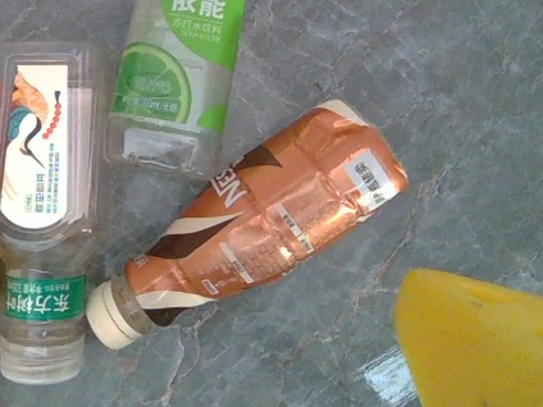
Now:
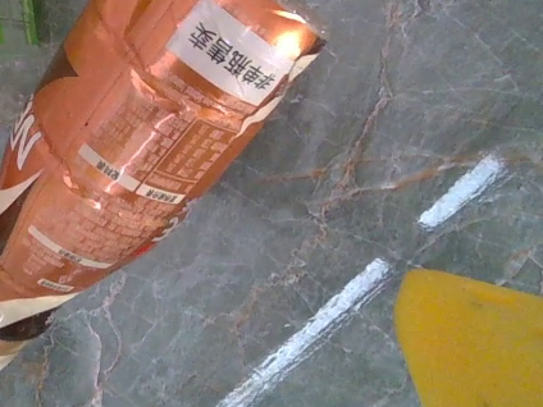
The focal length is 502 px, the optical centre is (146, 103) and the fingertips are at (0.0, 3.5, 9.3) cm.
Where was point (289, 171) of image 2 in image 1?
[342, 266]
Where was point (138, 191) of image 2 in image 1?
[298, 237]
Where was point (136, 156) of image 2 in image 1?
[306, 217]
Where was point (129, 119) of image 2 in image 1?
[311, 197]
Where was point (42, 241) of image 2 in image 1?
[226, 253]
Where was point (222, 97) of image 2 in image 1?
[359, 200]
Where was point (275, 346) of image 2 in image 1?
[306, 384]
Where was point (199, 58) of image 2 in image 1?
[357, 177]
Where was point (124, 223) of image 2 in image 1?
[281, 254]
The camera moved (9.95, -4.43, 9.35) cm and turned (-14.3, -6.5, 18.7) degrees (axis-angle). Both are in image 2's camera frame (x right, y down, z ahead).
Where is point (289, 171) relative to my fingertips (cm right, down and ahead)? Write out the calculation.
Same point in image 1: (342, 266)
Lens distortion: small
Without the rotation = (342, 266) rotated by (14.3, 6.5, -18.7) degrees = (426, 61)
Disparity in x = 426 - 289 = 137 px
Pixels from centre = 426 - 146 = 280 px
Depth = (focal length * move right - pixels from centre * move ahead) / disparity = (502 * 9.95 - 280 * 9.35) / 137 = (4994.9 - 2618) / 137 = 2376.9 / 137 = 17.3 cm
Right of the camera = (x - centre x) * depth / focal length = (289 - 146) * 17.3 / 502 = 4.9 cm
Down from the camera = (y - centre y) * depth / focal length = (171 - 103) * 17.3 / 502 = 2.3 cm
From the fingertips = (right, down, depth) - fingertips = (4.9, 2.3, 17.3) - (0.0, 3.5, 9.3) = (4.9, -1.2, 8.0) cm
Between the fingers? no
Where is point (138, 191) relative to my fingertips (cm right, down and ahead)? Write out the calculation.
Same point in image 1: (298, 237)
Lens distortion: small
Without the rotation = (298, 237) rotated by (14.3, 6.5, -18.7) degrees = (374, 48)
Disparity in x = 374 - 138 = 236 px
Pixels from centre = 374 - 146 = 228 px
Depth = (focal length * move right - pixels from centre * move ahead) / disparity = (502 * 9.95 - 228 * 9.35) / 236 = (4994.9 - 2131.8) / 236 = 2863.1 / 236 = 12.1 cm
Right of the camera = (x - centre x) * depth / focal length = (138 - 146) * 12.1 / 502 = -0.2 cm
Down from the camera = (y - centre y) * depth / focal length = (191 - 103) * 12.1 / 502 = 2.1 cm
From the fingertips = (right, down, depth) - fingertips = (-0.2, 2.1, 12.1) - (0.0, 3.5, 9.3) = (-0.2, -1.4, 2.8) cm
Between the fingers? no
